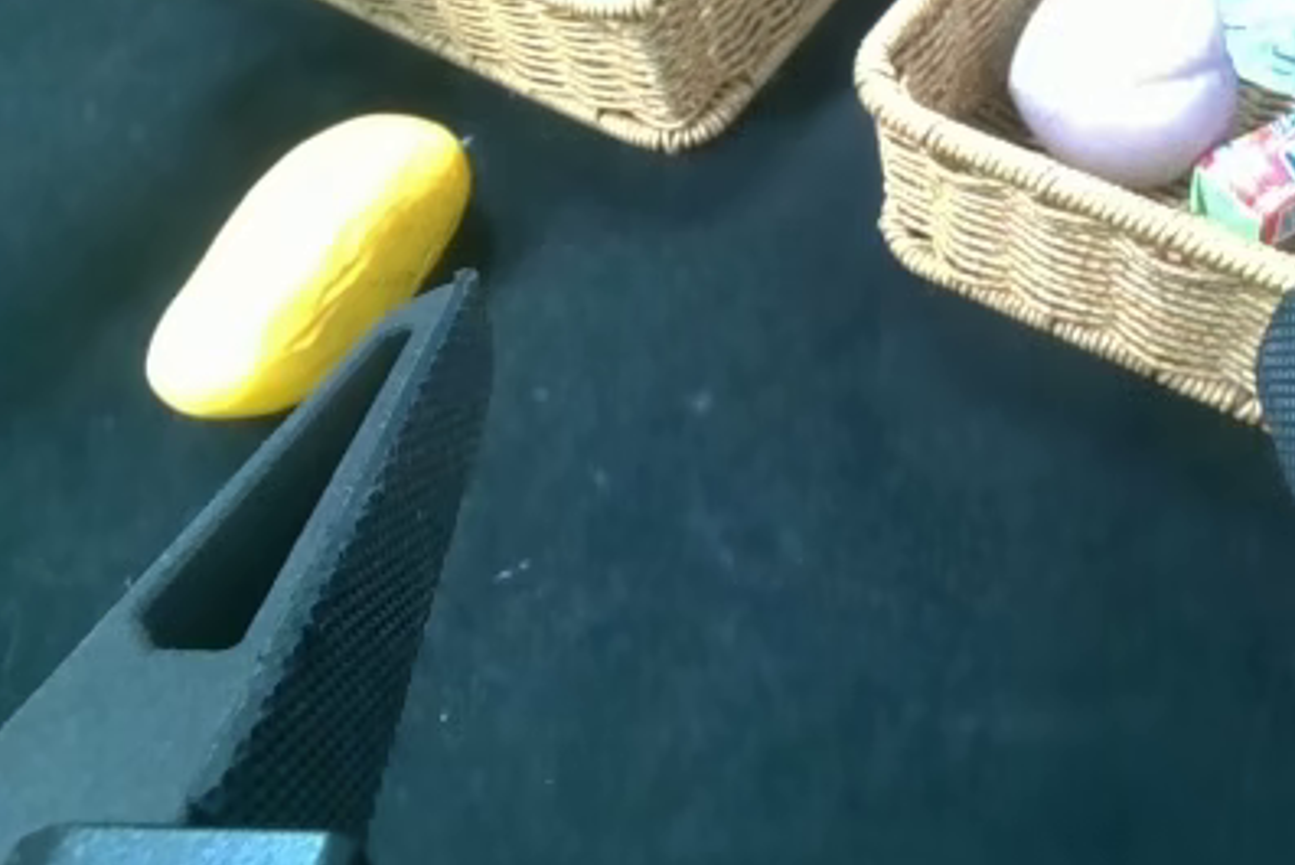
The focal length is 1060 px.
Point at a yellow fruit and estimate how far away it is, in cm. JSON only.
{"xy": [334, 236], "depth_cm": 32.4}
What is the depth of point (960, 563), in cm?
27.7
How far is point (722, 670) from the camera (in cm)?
27.4
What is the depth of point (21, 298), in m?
0.394
